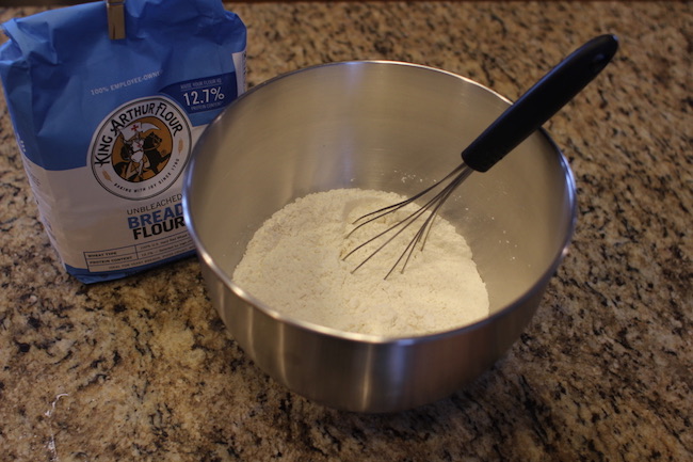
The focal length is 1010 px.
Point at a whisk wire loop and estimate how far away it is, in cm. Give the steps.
Location: (409, 220)
Edge pixels: (352, 270), (470, 169)
Size in the image = √((470 - 352)² + (270 - 169)²) = 155 px
Actual size ≈ 10.3 cm
Distance from the camera = focal length · actual size / size in the image = 1010 · 10.3 / 155 = 67.1 cm
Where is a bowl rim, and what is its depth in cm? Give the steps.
Location: (358, 335)
Edge pixels: (182, 207), (569, 242)
Size in the image = √((569 - 182)² + (242 - 207)²) = 389 px
Actual size ≈ 19.9 cm
Distance from the camera = focal length · actual size / size in the image = 1010 · 19.9 / 389 = 51.7 cm
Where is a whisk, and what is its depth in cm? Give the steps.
Location: (494, 143)
Edge pixels: (353, 269), (613, 36)
Size in the image = √((613 - 353)² + (269 - 36)²) = 349 px
Actual size ≈ 19.4 cm
Distance from the camera = focal length · actual size / size in the image = 1010 · 19.4 / 349 = 56.1 cm
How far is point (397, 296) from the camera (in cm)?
62.3
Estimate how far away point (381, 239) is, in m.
0.664
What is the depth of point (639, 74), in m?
0.838
